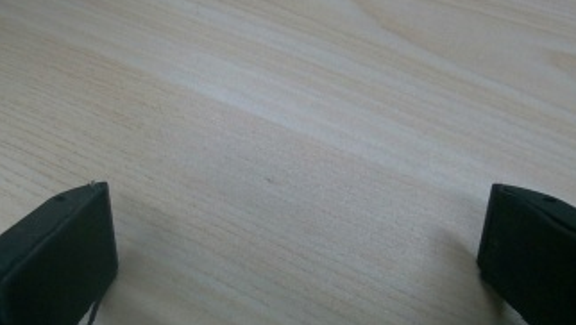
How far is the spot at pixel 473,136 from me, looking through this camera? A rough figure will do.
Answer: 5in
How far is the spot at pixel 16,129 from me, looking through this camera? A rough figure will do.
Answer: 4in
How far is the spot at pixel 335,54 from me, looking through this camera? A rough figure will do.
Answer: 5in
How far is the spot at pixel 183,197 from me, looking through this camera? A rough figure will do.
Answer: 4in
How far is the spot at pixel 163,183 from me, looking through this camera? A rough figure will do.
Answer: 4in
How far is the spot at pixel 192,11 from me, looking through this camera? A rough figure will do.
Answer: 6in
